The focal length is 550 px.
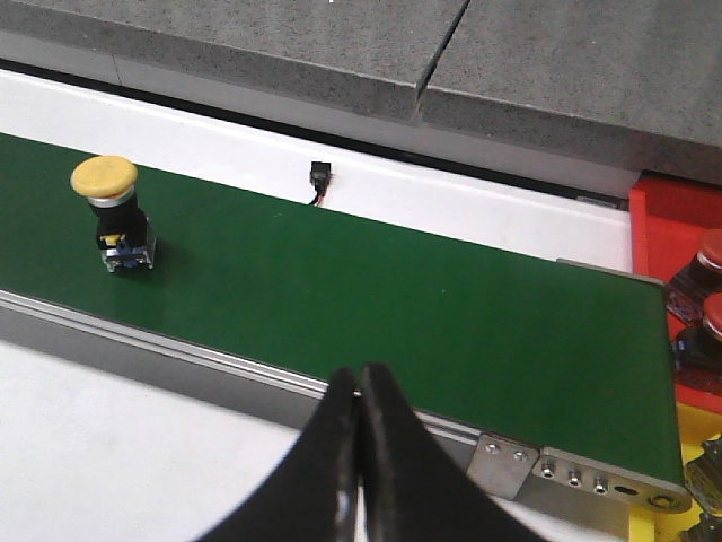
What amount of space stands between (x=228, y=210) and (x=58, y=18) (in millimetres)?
366

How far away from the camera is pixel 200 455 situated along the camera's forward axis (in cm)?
36.8

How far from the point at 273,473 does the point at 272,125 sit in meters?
0.58

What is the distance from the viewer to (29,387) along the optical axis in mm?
398

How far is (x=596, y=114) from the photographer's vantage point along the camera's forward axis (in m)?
0.50

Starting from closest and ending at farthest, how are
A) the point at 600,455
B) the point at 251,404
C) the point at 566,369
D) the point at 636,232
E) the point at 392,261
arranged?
1. the point at 600,455
2. the point at 566,369
3. the point at 251,404
4. the point at 392,261
5. the point at 636,232

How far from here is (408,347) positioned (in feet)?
1.15

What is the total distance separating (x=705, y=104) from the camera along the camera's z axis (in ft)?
1.70

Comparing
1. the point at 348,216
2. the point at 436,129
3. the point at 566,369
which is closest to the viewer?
the point at 566,369

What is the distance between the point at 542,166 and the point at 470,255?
19.7 centimetres

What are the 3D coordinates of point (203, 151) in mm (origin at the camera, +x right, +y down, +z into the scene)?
(-165, -113, 596)

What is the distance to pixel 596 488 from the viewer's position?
0.992ft

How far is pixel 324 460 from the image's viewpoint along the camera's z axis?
0.08 meters

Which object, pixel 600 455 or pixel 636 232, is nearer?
pixel 600 455

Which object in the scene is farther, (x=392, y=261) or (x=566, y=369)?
(x=392, y=261)

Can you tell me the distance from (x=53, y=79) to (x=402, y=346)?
58.7 cm

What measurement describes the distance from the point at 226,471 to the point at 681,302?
37.2 centimetres

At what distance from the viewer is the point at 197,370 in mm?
361

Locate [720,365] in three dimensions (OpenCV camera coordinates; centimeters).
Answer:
(25.1, 7.4, 38.7)

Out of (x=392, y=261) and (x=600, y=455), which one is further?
(x=392, y=261)

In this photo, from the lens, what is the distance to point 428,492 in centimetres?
7.0

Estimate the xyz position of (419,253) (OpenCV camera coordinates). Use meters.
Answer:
(0.045, -0.003, 0.407)

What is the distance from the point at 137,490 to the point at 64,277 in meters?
0.15
